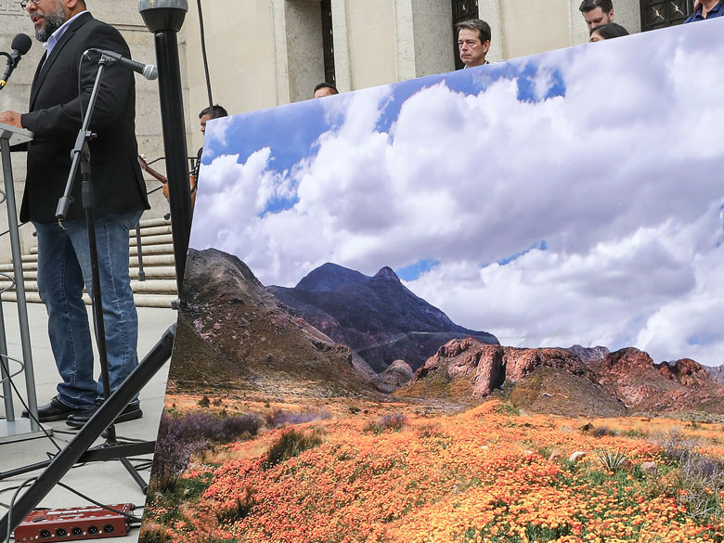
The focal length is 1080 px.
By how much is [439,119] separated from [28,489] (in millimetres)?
1987

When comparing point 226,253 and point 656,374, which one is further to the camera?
point 226,253

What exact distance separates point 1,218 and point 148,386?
14824 mm

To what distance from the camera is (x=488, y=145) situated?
2.37 m

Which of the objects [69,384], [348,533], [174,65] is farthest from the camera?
[69,384]

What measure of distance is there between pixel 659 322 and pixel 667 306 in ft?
0.12

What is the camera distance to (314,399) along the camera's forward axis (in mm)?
2650

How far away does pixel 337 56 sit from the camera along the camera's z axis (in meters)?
17.0

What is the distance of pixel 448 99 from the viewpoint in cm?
248

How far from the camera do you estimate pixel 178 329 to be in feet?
9.76

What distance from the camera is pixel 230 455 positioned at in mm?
2746

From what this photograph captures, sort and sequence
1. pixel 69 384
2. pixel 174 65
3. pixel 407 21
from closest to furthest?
1. pixel 174 65
2. pixel 69 384
3. pixel 407 21

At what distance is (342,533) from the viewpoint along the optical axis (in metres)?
2.43

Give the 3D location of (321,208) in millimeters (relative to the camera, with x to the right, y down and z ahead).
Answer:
(-97, -157, 2721)

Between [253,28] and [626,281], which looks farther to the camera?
[253,28]

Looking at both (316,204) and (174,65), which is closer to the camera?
(316,204)

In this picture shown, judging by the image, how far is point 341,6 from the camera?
1670cm

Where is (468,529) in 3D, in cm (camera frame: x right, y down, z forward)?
(22, 54, 221)

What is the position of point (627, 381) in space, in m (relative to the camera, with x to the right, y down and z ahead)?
(0.53, 0.22, 2.09)

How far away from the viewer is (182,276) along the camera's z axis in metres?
3.18

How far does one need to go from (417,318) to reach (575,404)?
0.47 m

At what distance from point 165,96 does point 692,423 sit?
2288 mm

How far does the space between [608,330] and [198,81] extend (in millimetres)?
20707
